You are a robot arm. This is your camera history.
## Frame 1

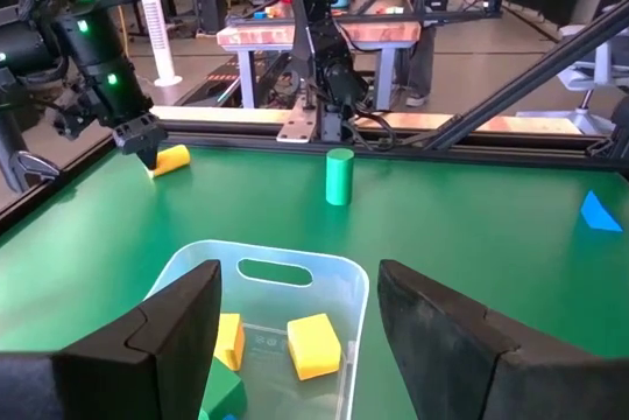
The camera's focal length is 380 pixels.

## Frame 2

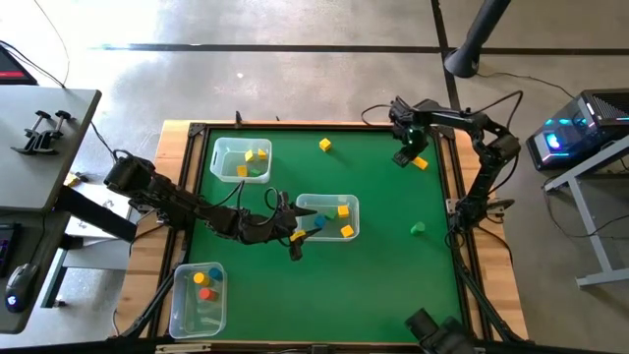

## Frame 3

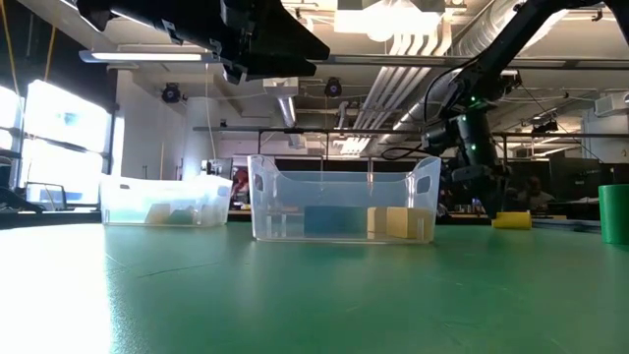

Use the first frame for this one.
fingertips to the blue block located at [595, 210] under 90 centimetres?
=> yes
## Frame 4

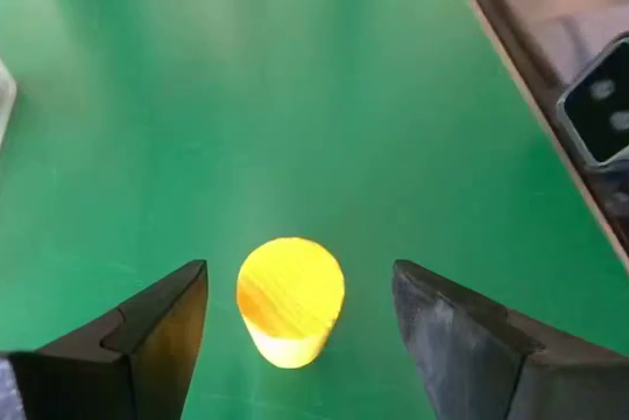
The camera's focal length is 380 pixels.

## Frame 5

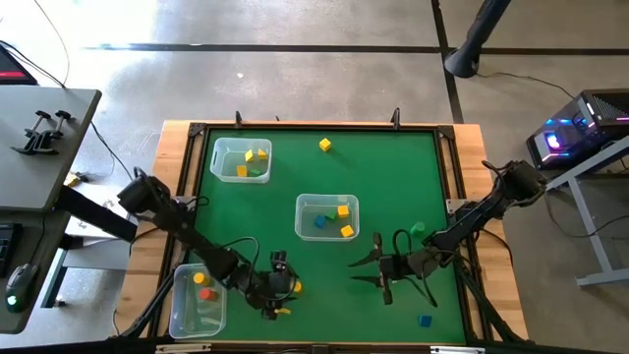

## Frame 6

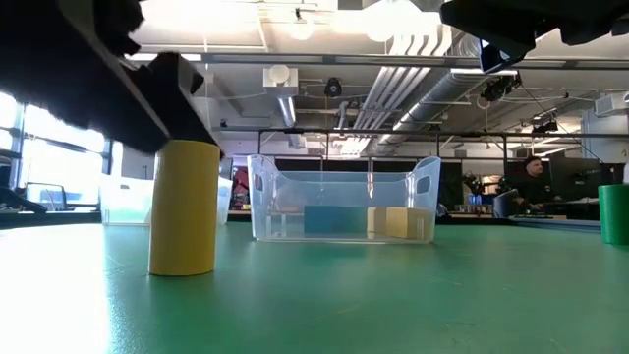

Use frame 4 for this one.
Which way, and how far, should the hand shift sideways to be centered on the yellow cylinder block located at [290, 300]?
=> 0.5 centimetres left
